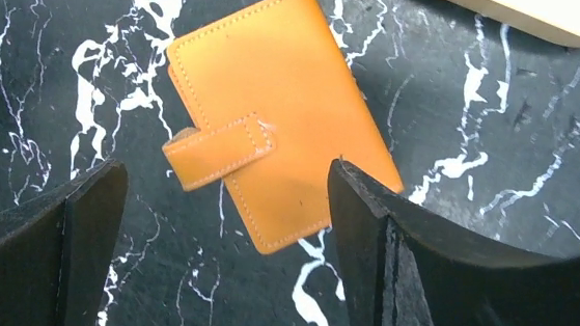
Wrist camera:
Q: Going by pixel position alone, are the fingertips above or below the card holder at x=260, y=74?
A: Below.
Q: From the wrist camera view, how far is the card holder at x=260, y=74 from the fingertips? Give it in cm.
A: 6.0 cm.
